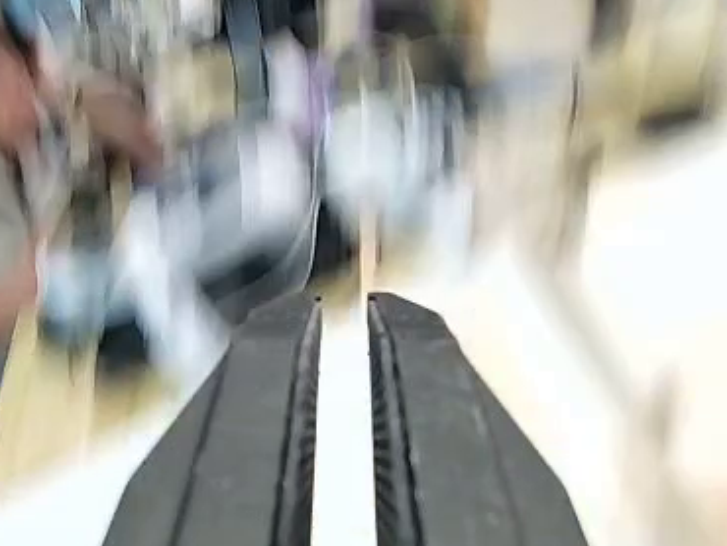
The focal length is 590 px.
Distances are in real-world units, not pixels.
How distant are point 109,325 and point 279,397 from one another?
0.574 meters

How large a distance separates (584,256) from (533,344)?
0.330ft

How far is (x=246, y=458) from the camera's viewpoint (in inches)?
2.34

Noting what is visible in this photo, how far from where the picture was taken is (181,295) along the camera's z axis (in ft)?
1.562

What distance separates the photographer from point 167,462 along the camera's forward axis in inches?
2.37

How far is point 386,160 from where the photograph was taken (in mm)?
627

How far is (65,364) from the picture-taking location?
597 millimetres

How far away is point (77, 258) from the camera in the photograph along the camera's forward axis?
1.885ft

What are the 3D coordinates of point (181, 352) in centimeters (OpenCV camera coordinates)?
(-16.3, 7.1, 52.5)

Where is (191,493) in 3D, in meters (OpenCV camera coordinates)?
(-0.017, 0.022, 0.057)

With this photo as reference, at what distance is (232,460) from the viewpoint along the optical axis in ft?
0.194

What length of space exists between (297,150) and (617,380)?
1.269 ft

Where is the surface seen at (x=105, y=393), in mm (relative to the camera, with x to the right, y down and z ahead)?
(-235, 110, 532)

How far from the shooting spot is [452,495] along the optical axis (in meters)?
0.057

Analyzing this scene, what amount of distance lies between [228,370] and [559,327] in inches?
14.81

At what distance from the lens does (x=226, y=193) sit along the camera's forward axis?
57.5 centimetres

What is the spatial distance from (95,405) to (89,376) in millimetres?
51
